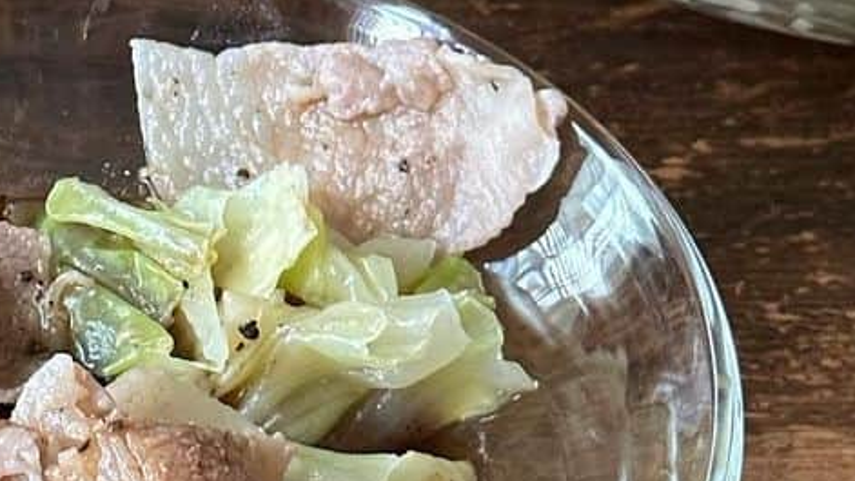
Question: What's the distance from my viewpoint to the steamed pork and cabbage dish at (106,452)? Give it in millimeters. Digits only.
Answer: 352

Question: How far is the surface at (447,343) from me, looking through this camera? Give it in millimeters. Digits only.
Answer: 374

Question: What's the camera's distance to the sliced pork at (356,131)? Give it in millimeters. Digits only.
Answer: 397

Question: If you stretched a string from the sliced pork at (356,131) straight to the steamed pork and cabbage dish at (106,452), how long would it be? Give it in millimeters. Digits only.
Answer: 65

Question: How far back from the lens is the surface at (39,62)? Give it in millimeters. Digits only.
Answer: 417

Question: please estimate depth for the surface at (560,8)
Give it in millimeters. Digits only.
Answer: 446

